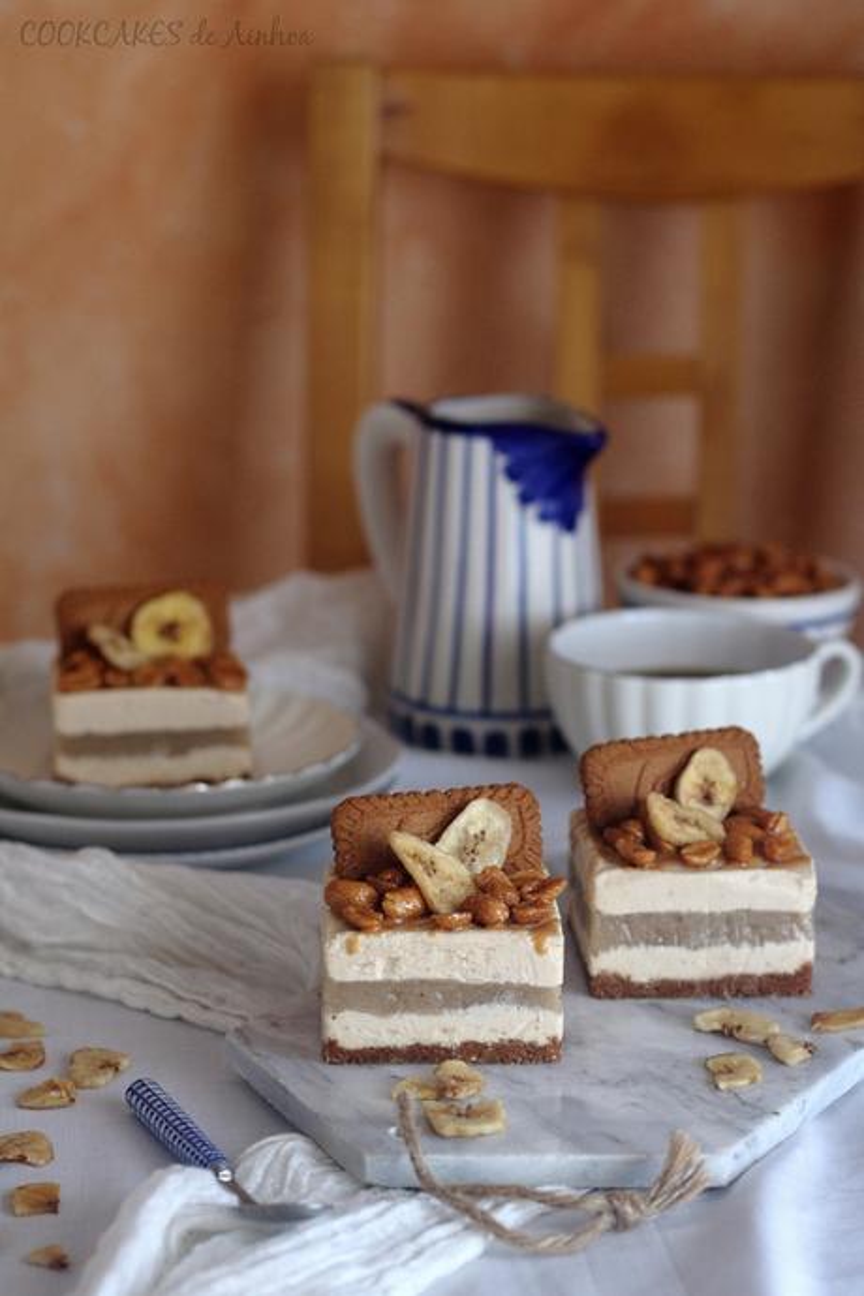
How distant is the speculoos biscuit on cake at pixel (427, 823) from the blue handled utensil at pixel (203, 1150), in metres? 0.124 m
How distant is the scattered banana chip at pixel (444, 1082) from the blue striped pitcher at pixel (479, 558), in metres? 0.379 m
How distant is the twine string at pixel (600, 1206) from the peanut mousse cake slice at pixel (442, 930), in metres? 0.099 m
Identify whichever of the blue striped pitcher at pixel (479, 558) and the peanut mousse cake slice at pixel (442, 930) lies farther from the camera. The blue striped pitcher
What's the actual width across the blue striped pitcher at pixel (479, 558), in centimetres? 8.9 cm
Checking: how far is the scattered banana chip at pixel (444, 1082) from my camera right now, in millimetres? 860 mm
